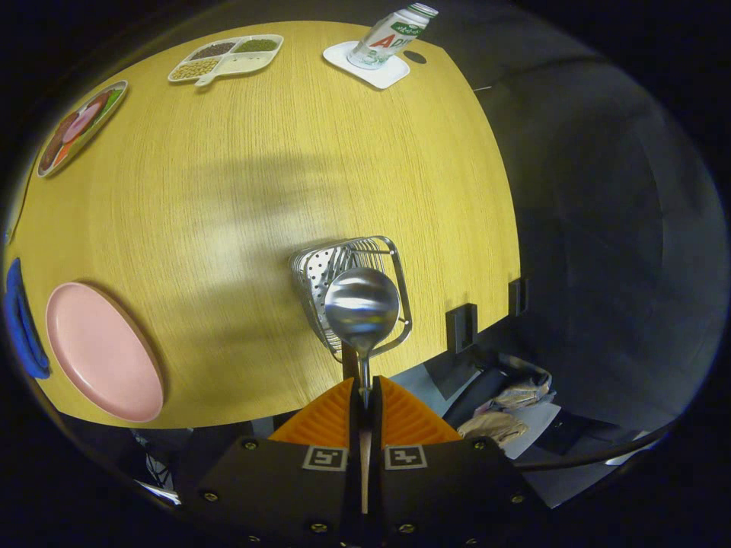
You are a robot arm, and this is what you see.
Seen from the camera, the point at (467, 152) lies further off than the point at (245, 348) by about 5.1 inches.
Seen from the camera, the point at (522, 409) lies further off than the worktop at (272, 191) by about 23.5 inches.
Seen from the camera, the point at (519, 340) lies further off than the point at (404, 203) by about 28.2 inches.
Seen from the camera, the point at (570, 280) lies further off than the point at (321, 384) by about 15.0 inches.
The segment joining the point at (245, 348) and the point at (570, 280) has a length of 38.0 inches.
